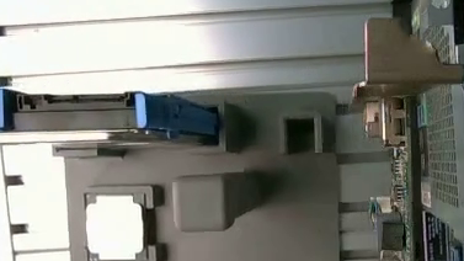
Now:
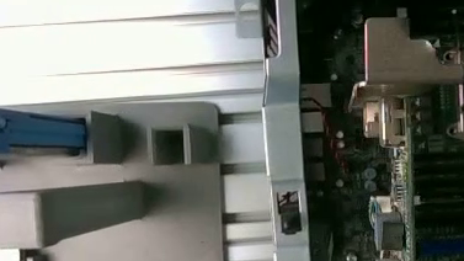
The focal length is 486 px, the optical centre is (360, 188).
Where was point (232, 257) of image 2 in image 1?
[344, 246]
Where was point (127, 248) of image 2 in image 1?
[244, 236]
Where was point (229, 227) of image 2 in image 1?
[343, 216]
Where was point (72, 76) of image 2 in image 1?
[189, 67]
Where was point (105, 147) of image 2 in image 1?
[231, 136]
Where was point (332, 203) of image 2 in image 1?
hidden
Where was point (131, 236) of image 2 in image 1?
[248, 225]
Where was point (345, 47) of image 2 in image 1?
out of view
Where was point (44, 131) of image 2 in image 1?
[196, 118]
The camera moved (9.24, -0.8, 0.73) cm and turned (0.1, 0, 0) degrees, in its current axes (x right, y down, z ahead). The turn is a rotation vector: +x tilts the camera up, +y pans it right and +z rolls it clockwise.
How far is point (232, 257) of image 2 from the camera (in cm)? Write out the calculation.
In image 1: (344, 246)
Lens distortion: small
Corrected for the turn = (344, 246) rotated by (-0.1, 0, 0) degrees = (344, 247)
Parallax in x = 344 - 232 = 112 px
Pixels from centre = 344 - 360 = -16 px
Depth = (focal length × move right - pixels from centre × move ahead) / parallax = (486 × 9.24 - (-16) × 0.73) / 112 = (4490.64 - (-11.68)) / 112 = 4502.32 / 112 = 40.2 cm
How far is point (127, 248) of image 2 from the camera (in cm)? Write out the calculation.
In image 1: (244, 236)
Lens distortion: small
Corrected for the turn = (244, 236) rotated by (-0.1, 0, 0) degrees = (244, 237)
Parallax in x = 244 - 127 = 117 px
Pixels from centre = 244 - 360 = -116 px
Depth = (focal length × move right - pixels from centre × move ahead) / parallax = (486 × 9.24 - (-116) × 0.73) / 117 = (4490.64 - (-84.68)) / 117 = 4575.32 / 117 = 39.1 cm
